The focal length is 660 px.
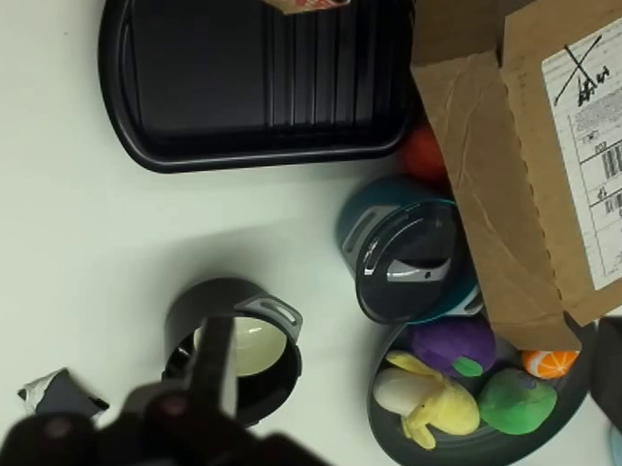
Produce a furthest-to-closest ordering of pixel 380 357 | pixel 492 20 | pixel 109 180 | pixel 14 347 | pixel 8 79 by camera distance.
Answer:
pixel 380 357 → pixel 14 347 → pixel 109 180 → pixel 8 79 → pixel 492 20

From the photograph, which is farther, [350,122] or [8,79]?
[350,122]

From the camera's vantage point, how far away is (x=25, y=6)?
18.27 inches

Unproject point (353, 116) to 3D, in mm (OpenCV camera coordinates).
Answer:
(35, -96, 550)

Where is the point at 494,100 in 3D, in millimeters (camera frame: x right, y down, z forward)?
(122, -88, 451)

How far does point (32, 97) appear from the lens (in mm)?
491

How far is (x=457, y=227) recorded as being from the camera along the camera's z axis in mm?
526

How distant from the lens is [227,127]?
0.529m

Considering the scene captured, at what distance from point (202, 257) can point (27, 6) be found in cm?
24.0

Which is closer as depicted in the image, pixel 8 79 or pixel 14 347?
pixel 8 79

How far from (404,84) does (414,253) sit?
138 millimetres

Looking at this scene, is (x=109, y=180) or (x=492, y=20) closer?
(x=492, y=20)

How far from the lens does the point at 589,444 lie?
2.675ft

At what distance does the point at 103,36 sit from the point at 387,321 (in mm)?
305

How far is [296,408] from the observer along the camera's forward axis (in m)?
0.684

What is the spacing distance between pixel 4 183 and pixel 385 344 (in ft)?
1.195

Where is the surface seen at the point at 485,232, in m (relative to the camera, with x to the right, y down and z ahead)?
(0.135, 0.000, 0.523)

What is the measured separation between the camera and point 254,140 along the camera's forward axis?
0.533 m

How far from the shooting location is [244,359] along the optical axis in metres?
0.606

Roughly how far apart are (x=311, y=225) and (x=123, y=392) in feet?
0.800

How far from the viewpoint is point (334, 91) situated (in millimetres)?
537

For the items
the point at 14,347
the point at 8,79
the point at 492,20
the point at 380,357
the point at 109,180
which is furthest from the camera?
the point at 380,357

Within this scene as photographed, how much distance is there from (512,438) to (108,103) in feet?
1.858
